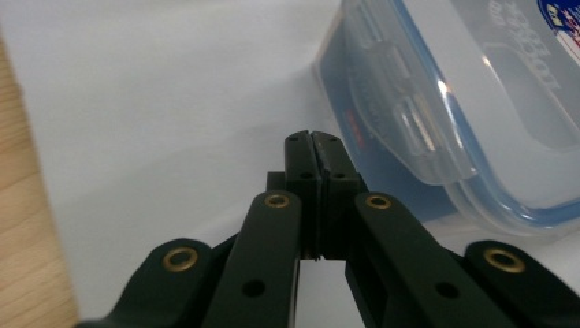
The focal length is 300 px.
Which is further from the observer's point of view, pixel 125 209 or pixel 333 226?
pixel 125 209

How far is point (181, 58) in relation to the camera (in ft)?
0.48

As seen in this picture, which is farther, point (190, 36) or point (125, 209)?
point (190, 36)

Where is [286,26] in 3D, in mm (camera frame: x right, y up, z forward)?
(-2, 81, 173)

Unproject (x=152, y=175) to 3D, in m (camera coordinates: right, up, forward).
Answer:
(-0.056, -0.005, 0.121)

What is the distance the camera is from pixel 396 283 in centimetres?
5.6

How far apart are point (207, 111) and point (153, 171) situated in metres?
0.04

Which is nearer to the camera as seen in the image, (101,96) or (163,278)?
(163,278)

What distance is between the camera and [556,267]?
16.7cm

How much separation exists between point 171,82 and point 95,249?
0.255 ft

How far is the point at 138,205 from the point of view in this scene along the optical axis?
11.6 cm

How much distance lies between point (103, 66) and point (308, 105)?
9.8 centimetres

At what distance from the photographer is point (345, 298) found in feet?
0.39

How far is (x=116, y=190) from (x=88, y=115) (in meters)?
0.04

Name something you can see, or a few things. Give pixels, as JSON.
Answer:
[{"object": "container", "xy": [464, 103]}]

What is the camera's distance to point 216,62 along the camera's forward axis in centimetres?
15.0

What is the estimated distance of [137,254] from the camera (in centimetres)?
11.1

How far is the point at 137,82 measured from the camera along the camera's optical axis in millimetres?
134
